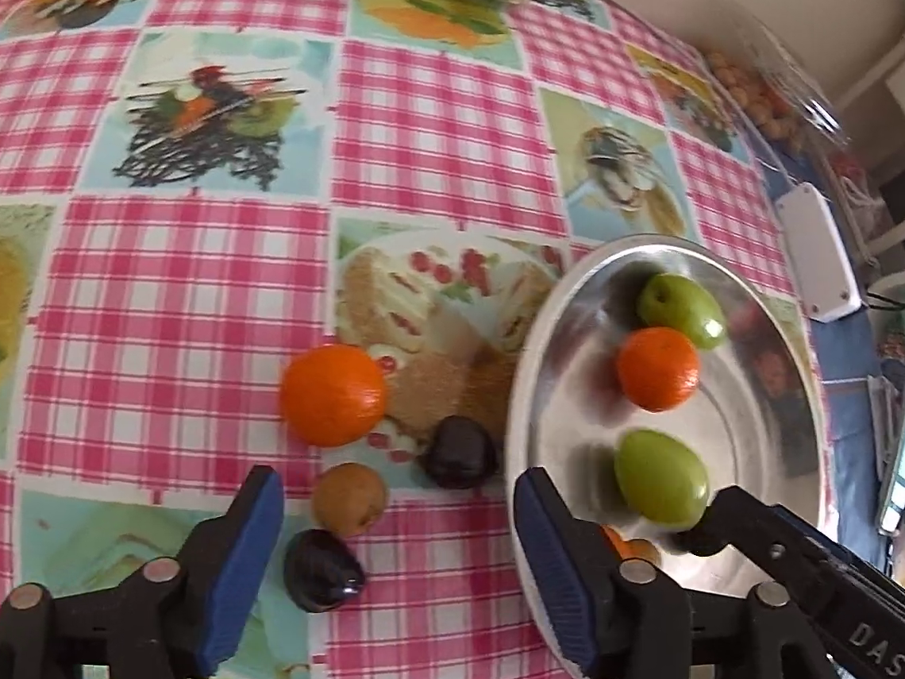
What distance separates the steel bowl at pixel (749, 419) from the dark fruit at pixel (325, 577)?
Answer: approx. 0.262m
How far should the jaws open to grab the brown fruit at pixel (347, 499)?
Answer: approx. 0.024m
